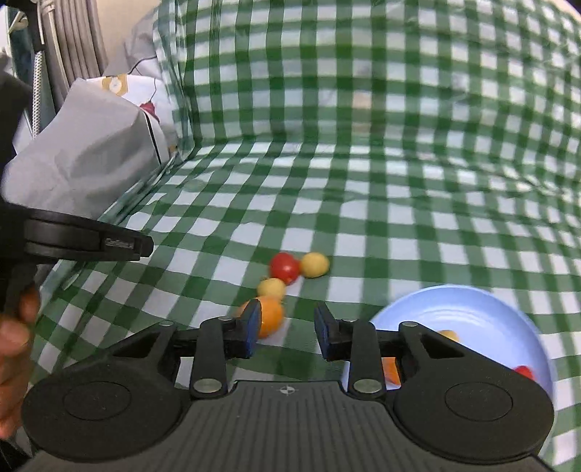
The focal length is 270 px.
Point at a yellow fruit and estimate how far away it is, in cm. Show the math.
Location: (313, 263)
Edge pixels: (300, 265), (329, 265)
Size in pixels = 329 - 300 = 29 px
Real size: about 3.1 cm
Distance from the camera = focal length * real size / size in pixels = 270 * 3.1 / 29 = 28.9 cm
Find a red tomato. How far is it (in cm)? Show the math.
Location: (285, 268)
Edge pixels: (271, 260), (298, 275)
Size in pixels = sqrt((298 - 271)^2 + (275 - 260)^2) = 31 px
Real size: about 3.3 cm
Distance from the camera = focal length * real size / size in pixels = 270 * 3.3 / 31 = 28.7 cm
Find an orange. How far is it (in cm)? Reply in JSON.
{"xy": [273, 312], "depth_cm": 22.9}
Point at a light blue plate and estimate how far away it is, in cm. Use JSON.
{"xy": [489, 326], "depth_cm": 20.0}
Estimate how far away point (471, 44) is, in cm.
30.6
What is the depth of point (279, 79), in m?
0.44
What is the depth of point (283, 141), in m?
0.51
